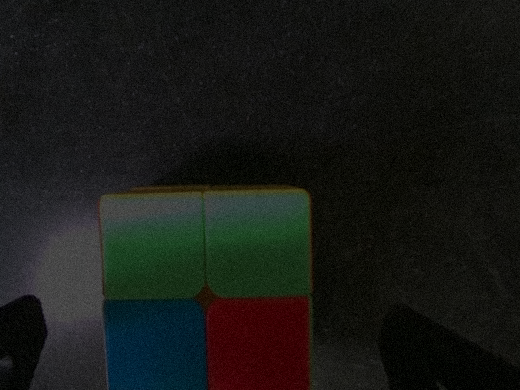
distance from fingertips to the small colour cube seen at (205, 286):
1.0 cm
